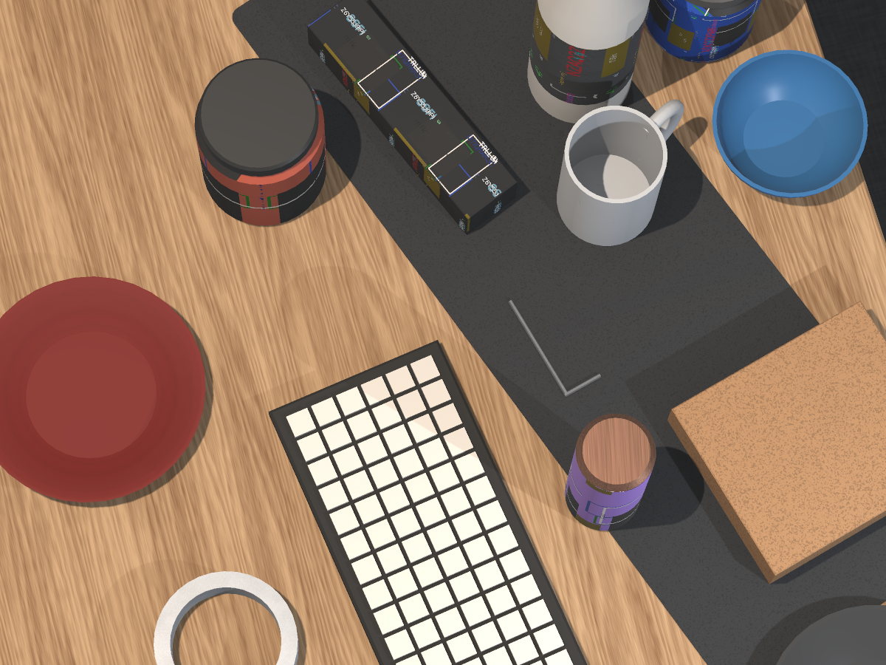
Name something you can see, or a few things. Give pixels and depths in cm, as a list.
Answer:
- hex key (545,359): 212.4 cm
- plate (96,389): 211.2 cm

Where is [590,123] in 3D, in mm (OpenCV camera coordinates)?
(103, -145, 2088)

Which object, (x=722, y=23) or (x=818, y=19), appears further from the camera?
(x=818, y=19)

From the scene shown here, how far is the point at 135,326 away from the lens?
2.12 m

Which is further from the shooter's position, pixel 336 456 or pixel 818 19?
pixel 818 19

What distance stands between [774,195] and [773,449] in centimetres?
18.5

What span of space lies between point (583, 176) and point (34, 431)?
1.419ft

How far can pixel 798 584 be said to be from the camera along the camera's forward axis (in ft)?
6.85

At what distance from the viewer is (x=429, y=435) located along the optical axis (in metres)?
2.10

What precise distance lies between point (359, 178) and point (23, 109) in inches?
9.80

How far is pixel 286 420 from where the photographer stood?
209.9cm

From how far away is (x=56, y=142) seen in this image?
216.5 cm

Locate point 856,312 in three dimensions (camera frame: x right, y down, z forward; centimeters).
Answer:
(29.0, -1.4, 210.6)

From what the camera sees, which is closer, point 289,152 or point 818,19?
point 289,152

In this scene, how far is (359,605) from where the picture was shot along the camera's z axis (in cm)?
206.5

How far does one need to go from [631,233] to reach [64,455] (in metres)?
0.43

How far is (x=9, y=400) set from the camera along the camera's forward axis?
6.901 feet

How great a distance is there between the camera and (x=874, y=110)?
2981mm
